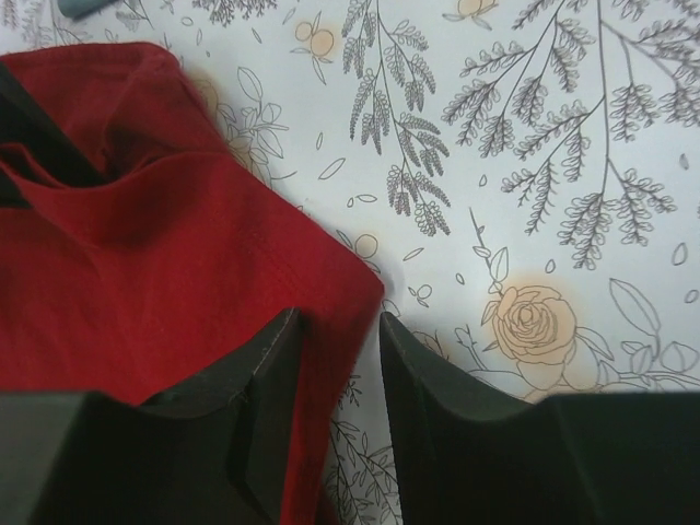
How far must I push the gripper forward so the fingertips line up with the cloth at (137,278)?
2.9 centimeters
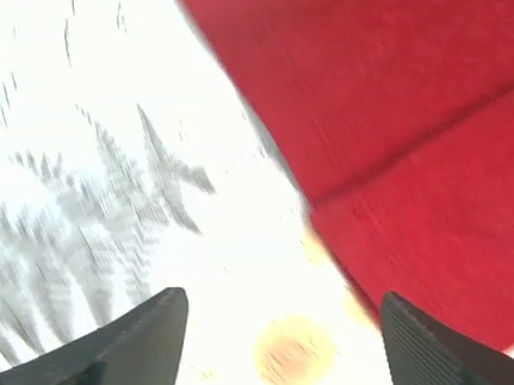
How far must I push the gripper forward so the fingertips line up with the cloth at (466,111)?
9.0 centimeters
